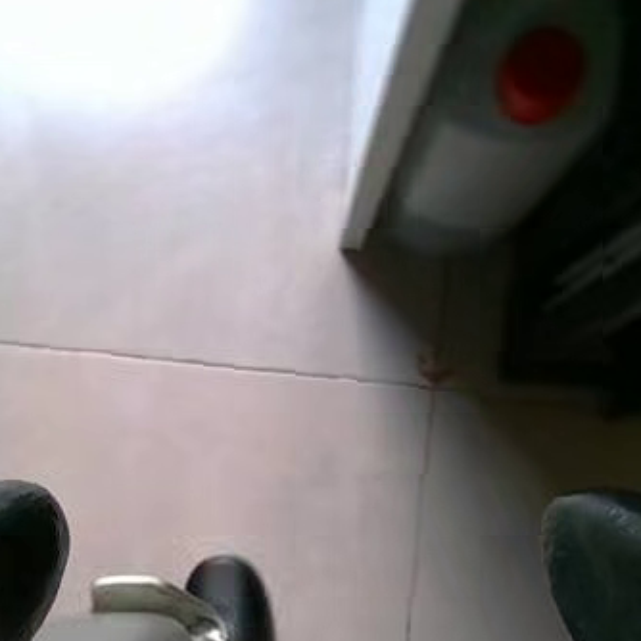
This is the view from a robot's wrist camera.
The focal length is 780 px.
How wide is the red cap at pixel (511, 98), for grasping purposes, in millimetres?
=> I'd say 41 millimeters.
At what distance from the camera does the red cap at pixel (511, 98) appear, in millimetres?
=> The red cap at pixel (511, 98) sits about 380 millimeters away.
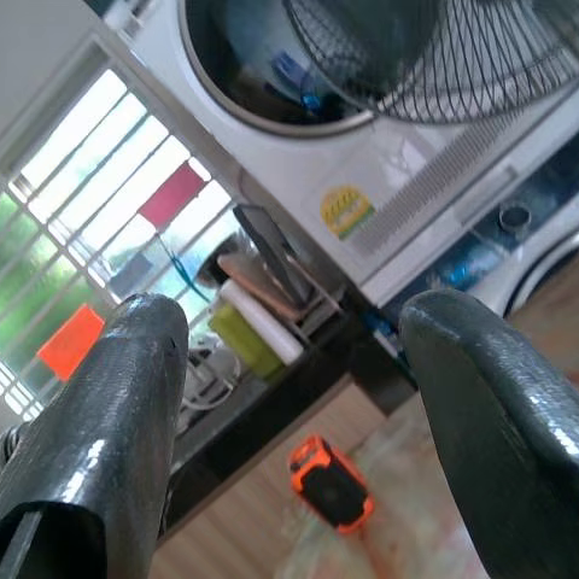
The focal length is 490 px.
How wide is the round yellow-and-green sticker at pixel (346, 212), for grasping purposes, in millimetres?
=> I'd say 87 millimeters.
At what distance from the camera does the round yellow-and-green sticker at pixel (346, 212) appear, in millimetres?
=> The round yellow-and-green sticker at pixel (346, 212) sits about 873 millimeters away.
